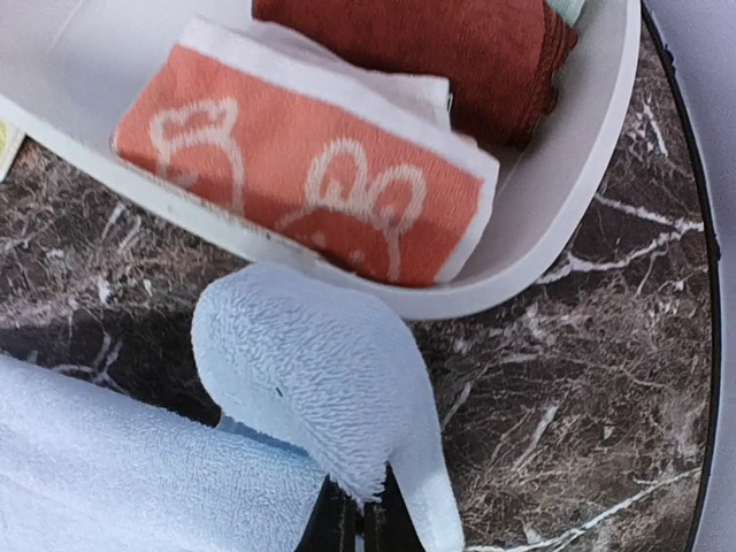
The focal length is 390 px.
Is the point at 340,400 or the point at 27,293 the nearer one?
the point at 340,400

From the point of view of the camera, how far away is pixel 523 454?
0.614ft

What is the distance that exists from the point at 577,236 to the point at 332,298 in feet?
0.560

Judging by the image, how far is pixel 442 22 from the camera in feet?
0.459

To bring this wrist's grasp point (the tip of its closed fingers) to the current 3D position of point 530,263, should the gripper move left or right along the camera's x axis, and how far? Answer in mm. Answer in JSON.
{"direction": "right", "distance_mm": 54}

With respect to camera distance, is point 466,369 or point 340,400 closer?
point 340,400

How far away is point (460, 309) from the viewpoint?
4.52 inches

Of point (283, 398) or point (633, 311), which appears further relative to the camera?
point (633, 311)

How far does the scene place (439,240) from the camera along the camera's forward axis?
126mm

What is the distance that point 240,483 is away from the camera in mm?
110

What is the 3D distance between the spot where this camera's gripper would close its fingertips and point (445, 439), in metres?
0.109

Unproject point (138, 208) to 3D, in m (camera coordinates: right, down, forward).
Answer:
(-0.123, -0.038, 0.196)

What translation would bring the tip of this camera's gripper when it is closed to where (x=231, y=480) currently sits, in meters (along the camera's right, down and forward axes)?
(-0.041, 0.014, 0.018)

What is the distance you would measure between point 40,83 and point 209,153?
0.189 metres

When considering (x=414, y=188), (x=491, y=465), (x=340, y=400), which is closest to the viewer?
(x=340, y=400)

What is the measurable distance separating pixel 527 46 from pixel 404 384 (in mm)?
148

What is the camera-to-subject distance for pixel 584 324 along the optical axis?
7.64 inches

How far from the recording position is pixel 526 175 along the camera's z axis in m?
0.167

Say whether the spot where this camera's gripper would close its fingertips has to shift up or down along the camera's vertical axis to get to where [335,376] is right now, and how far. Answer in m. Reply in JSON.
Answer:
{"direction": "up", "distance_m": 0.031}

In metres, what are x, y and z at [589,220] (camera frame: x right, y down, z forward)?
(0.134, -0.033, 0.199)

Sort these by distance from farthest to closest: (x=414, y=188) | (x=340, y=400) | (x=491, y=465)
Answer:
(x=491, y=465), (x=414, y=188), (x=340, y=400)

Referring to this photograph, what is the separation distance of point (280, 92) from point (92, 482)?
17.4 centimetres

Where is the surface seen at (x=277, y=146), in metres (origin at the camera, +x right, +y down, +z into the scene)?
(-0.026, -0.043, 0.124)

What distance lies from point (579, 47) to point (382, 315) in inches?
7.34

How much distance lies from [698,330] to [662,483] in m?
0.107

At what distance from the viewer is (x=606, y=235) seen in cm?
19.9

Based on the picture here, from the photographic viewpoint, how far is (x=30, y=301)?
190 millimetres
